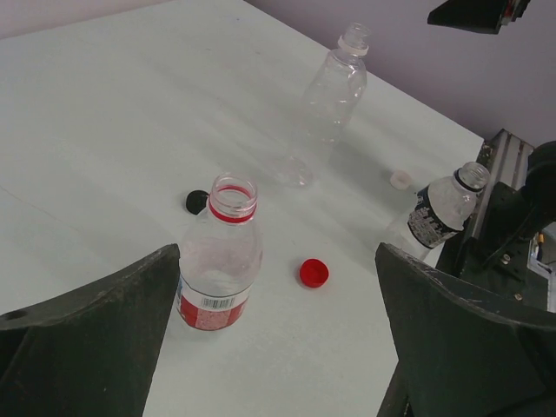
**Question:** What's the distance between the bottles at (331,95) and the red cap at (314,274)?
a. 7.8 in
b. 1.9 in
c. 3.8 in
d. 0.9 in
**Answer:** a

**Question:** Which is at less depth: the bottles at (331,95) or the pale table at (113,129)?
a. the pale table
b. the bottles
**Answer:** b

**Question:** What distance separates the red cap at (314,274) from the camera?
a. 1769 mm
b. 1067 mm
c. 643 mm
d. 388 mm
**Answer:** d

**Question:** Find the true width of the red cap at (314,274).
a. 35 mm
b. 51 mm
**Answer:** a

